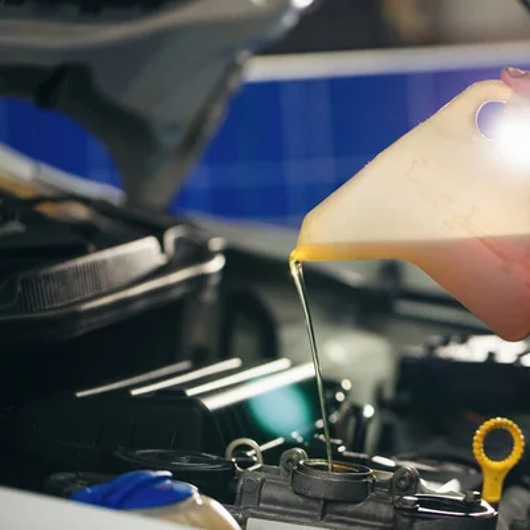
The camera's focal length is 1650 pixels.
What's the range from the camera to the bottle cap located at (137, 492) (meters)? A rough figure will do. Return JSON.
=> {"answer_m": 1.1}
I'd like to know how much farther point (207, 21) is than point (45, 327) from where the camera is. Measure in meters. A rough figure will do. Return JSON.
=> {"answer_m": 0.3}
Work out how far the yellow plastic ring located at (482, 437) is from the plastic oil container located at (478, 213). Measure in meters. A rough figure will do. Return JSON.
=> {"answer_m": 0.2}
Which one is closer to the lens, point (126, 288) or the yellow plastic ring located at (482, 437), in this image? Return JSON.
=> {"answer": "yellow plastic ring located at (482, 437)"}
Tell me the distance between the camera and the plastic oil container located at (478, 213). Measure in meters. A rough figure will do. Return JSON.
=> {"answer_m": 1.2}
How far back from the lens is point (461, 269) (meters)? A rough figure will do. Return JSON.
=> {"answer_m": 1.2}
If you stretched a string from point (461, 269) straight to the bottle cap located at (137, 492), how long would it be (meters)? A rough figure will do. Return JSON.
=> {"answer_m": 0.3}
